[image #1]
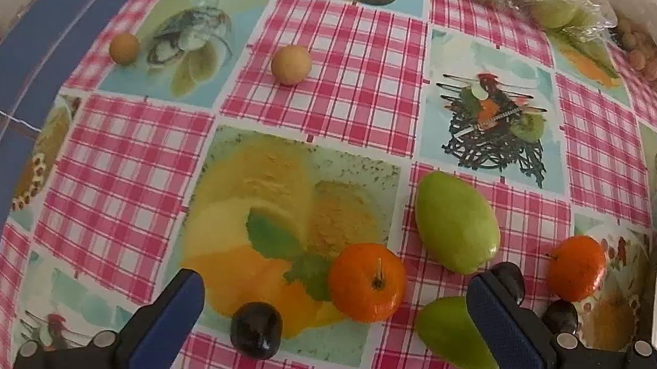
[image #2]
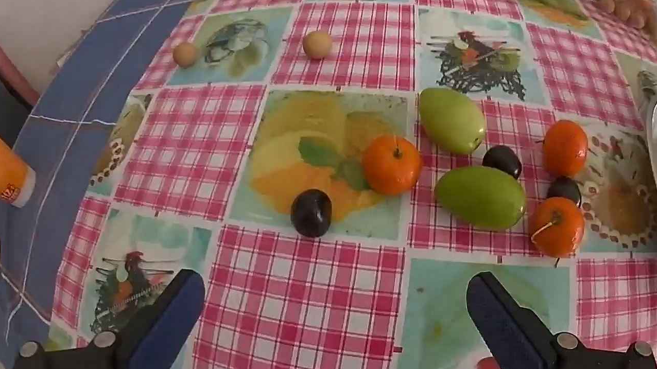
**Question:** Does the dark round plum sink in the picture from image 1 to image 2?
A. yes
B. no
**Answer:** B.

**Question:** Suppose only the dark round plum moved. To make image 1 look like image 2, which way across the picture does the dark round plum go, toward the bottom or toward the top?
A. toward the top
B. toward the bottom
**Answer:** A.

